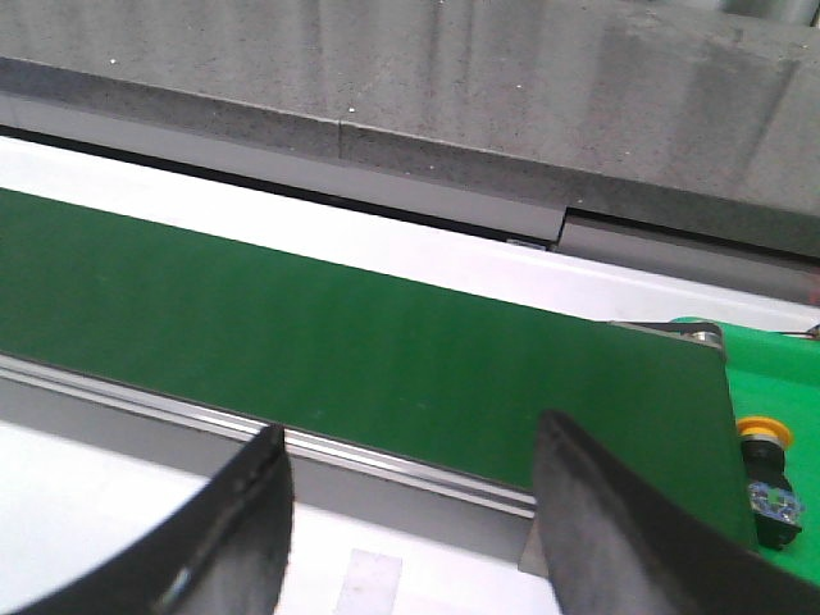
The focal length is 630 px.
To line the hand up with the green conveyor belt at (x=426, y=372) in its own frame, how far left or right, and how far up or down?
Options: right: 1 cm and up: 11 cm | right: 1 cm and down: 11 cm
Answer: right: 1 cm and down: 11 cm
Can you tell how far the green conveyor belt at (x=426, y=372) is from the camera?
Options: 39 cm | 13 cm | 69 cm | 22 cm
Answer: 39 cm
